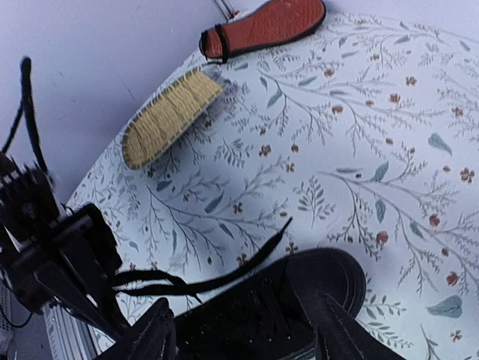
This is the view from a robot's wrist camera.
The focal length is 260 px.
**In the camera's picture, would you move the gripper up or down to point at the floral cloth at x=341, y=130?
A. down
B. up**
B

**to reach the shoe at x=281, y=22 do the jaws go right?
A. No
B. Yes**
B

**For the next grasp on the floral cloth at x=341, y=130, shift left or shift right?
A. right
B. left**
A

**would 13cm of forward travel leave the gripper short of the floral cloth at x=341, y=130
A. No
B. Yes**
B

